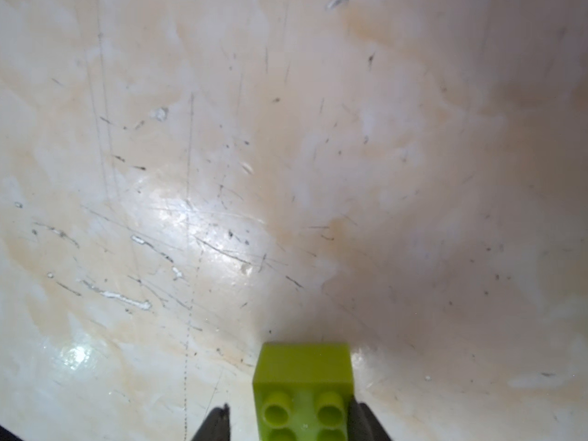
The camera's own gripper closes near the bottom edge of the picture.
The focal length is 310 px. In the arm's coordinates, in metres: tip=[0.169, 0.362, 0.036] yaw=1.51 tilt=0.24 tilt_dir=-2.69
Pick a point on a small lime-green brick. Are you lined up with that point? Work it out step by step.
Small lime-green brick: pixel (303, 380)
Spot straight below the gripper: (289, 422)
Error right in the image ≈ 0.003 m
Error up in the image ≈ 0.010 m
Image right, in the arm's axes = (cos(yaw), sin(yaw)) = (cos(1.51), sin(1.51)) = (0.061, 0.998)
Image up, in the arm's axes = (-sin(yaw), cos(yaw)) = (-0.998, 0.061)
Move = error right * image right + error up * image up = 0.003 * (0.061, 0.998) + 0.010 * (-0.998, 0.061) = (-0.010, 0.004) m
New position = tip + move = (0.169, 0.362) + (-0.010, 0.004) = (0.159, 0.366) m
Length of the move = sqrt((-0.010)^2 + 0.004^2) = 0.011 m
Lined up (within 0.02 m)? 0.011 < 0.02, so yes
